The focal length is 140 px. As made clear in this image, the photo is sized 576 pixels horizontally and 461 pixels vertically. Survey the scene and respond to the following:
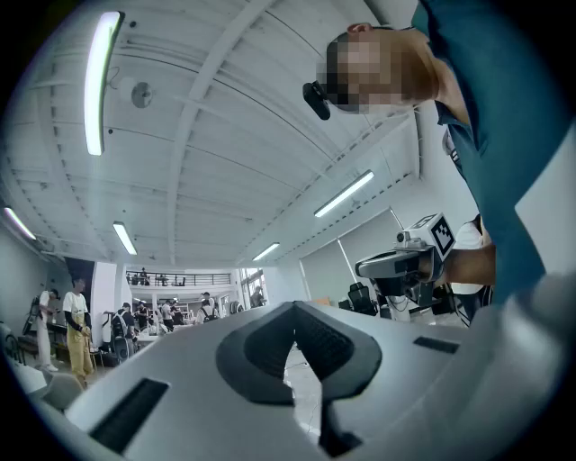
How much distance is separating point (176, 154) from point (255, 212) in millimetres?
1565

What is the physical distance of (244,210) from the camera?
91.14 inches

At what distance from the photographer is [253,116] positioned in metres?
1.065

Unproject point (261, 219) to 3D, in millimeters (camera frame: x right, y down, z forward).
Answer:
(-574, -267, 2700)

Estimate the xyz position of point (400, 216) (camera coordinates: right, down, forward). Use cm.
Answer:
(267.2, -38.5, 274.3)

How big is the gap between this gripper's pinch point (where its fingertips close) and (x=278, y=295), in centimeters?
590.6

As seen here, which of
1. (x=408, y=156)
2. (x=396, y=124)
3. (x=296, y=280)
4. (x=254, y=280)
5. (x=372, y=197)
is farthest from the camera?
(x=254, y=280)

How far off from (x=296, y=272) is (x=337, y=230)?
2164 mm

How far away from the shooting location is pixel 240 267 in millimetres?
4489

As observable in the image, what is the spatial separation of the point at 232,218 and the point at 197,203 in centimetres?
71.0

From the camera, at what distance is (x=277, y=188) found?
2.063m

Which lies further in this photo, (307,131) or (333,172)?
(333,172)

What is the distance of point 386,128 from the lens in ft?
4.286

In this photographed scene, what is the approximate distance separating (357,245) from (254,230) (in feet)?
9.071

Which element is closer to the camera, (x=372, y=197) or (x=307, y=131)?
(x=307, y=131)

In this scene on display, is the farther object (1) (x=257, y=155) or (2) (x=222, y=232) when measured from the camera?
(2) (x=222, y=232)

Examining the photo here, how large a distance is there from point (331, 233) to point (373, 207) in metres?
1.385

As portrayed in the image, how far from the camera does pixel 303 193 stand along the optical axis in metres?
2.296

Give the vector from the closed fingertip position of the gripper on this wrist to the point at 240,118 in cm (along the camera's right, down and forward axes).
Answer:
(-48.3, -115.7, 93.7)

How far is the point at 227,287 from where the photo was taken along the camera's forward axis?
632.5 cm

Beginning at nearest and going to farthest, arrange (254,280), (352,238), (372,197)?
(372,197), (352,238), (254,280)

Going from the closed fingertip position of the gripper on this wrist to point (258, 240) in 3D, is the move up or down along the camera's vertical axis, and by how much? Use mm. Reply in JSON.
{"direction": "down", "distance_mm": 166}

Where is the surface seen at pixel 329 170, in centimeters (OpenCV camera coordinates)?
(61.1, -95.0, 194.0)

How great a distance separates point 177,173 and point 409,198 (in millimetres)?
4325

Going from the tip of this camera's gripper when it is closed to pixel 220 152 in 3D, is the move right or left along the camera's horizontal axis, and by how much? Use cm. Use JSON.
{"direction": "left", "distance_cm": 78.6}

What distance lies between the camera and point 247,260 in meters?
4.713

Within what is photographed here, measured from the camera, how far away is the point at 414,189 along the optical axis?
248.4 cm
